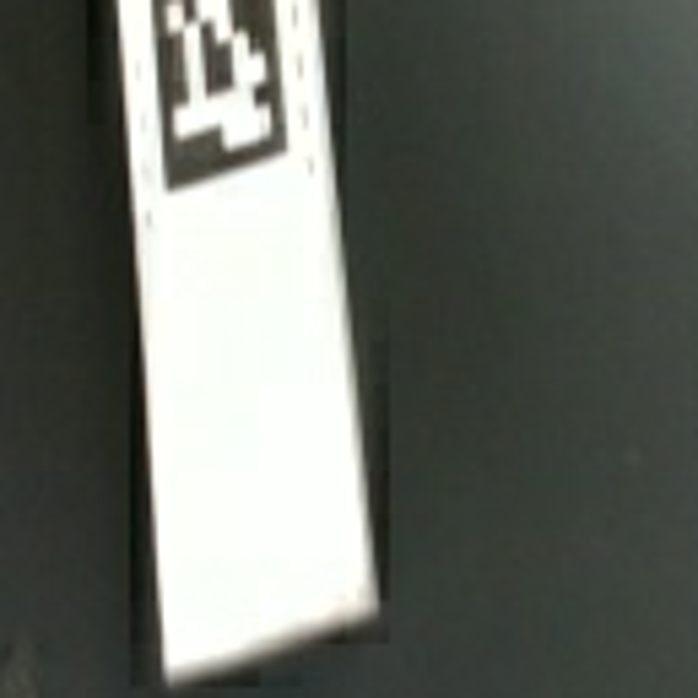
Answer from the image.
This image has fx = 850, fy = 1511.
between the point at (289, 40) and the point at (457, 73) which is further from camera point at (457, 73)
The point at (657, 527) is how far from the camera in metres? Number only. 0.149
I'd like the distance from the camera to the point at (365, 278). Use metres. Number only. 0.157
